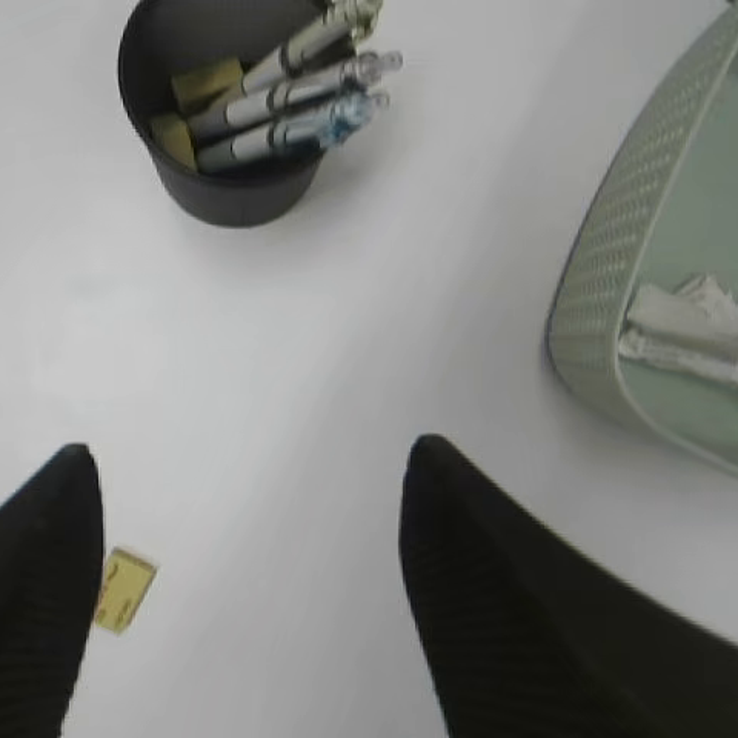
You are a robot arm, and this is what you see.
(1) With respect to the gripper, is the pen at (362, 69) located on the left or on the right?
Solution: Right, as far as I can tell.
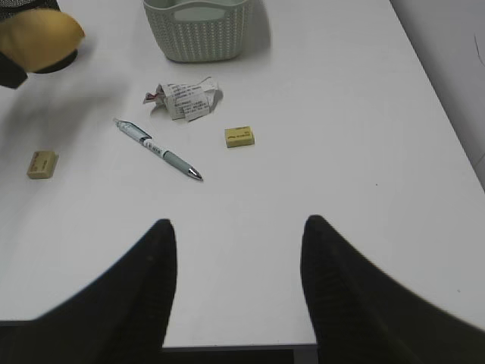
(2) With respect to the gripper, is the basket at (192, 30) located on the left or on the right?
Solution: Left, as far as I can tell.
